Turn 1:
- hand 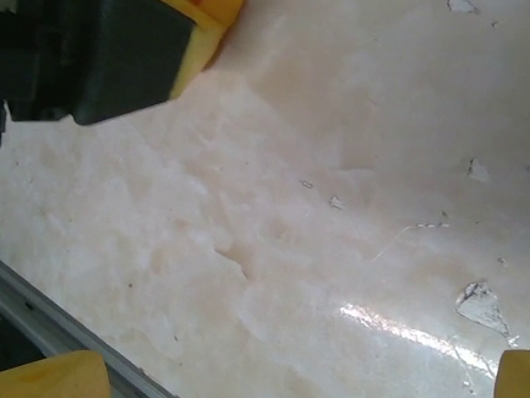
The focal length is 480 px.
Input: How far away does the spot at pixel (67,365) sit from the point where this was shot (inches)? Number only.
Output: 3.3
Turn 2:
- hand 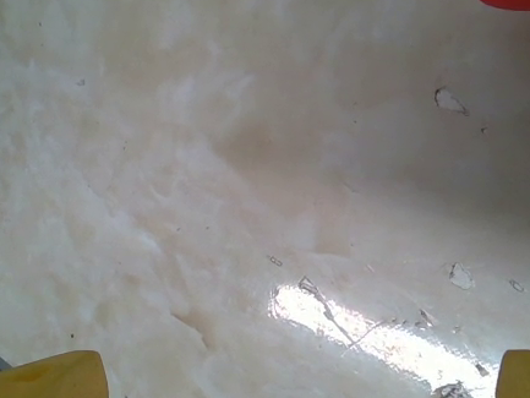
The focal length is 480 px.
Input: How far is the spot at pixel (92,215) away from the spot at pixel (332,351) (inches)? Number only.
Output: 5.5
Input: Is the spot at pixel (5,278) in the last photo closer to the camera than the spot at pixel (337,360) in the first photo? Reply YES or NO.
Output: NO.
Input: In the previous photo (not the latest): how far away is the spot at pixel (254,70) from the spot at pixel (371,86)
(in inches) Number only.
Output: 2.4
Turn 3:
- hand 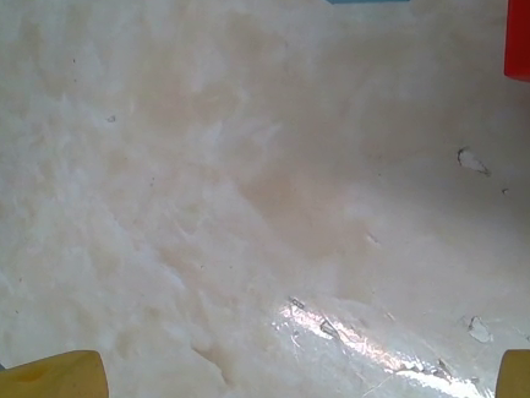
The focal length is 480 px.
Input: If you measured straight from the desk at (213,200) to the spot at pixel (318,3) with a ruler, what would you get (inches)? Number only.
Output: 3.6
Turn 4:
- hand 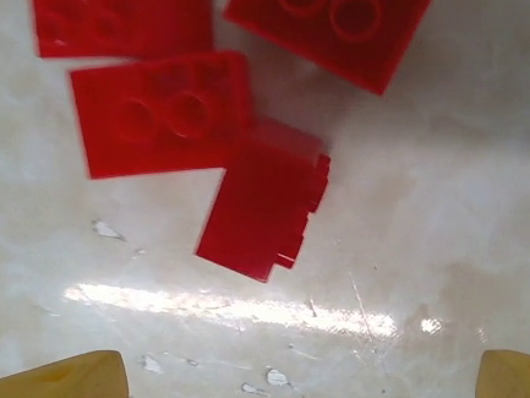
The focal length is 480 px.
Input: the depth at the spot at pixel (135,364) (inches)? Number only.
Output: 7.3
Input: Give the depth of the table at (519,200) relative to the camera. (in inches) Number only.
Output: 5.9
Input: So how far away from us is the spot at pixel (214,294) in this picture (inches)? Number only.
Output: 6.8
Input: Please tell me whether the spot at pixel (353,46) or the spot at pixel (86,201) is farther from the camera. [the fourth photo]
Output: spot at pixel (86,201)
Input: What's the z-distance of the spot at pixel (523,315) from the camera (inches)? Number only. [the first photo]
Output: 5.5
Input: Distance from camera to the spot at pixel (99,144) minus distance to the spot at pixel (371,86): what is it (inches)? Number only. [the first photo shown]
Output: 5.2
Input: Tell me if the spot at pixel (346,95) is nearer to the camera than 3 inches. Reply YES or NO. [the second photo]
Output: NO.
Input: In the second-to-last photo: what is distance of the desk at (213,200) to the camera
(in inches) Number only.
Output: 8.4
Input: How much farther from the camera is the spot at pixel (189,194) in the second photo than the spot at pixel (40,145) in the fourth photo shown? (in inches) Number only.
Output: 1.5
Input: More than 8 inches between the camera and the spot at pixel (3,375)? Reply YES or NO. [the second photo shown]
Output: NO.
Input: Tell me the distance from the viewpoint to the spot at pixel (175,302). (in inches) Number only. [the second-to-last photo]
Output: 9.0
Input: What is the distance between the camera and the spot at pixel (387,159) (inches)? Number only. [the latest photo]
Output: 6.0
